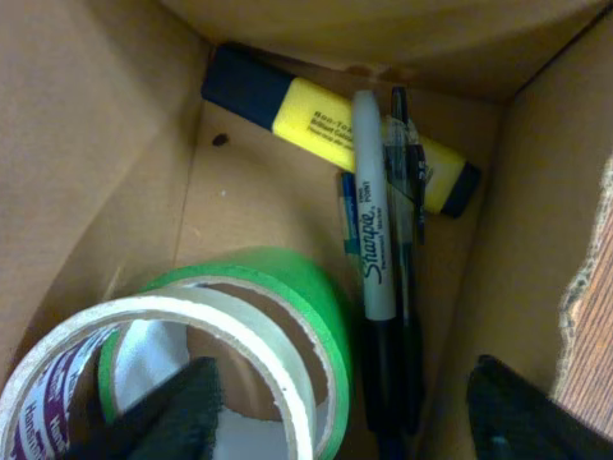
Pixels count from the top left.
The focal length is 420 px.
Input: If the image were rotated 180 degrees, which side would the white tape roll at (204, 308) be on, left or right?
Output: Right
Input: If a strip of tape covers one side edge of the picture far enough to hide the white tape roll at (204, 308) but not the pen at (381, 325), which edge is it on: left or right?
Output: Left
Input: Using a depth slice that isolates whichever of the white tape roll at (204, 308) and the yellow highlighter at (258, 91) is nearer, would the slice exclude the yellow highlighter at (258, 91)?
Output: Yes
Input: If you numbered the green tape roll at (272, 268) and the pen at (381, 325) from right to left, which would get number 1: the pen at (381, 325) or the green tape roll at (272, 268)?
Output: The pen
